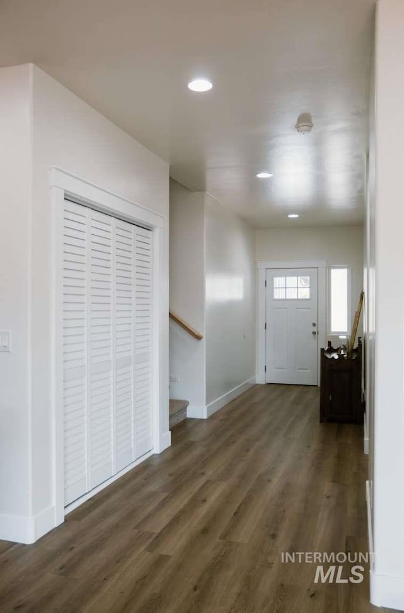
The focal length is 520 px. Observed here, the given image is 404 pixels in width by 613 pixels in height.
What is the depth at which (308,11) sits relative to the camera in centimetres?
225

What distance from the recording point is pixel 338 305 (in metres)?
7.89

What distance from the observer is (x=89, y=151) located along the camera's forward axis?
3295mm

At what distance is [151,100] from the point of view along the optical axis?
3.23m

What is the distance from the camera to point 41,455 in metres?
2.81

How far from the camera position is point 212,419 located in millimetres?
5688

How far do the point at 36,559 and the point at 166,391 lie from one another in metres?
2.11

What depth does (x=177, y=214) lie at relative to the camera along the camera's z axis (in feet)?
19.1

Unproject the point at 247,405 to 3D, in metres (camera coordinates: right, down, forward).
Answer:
(0.57, 1.24, 6.48)

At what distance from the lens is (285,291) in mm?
8164

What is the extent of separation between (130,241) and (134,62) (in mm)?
1463

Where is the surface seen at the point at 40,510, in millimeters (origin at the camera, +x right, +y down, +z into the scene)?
(-871, 1101, 2785)

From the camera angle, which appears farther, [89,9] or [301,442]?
[301,442]

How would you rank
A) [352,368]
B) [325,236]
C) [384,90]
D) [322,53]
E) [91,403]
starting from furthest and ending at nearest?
[325,236] → [352,368] → [91,403] → [322,53] → [384,90]

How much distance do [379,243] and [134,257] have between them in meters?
2.25

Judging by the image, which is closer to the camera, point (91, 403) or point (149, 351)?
point (91, 403)

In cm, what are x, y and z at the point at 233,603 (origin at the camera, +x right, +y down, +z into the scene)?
(13, 126, 219)

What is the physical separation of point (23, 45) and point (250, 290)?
576 cm

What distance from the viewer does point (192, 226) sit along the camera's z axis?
19.0ft

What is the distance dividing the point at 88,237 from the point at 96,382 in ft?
3.15

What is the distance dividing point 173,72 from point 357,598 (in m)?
2.75

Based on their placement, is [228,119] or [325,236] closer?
[228,119]

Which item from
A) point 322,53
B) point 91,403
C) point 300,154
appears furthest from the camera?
point 300,154
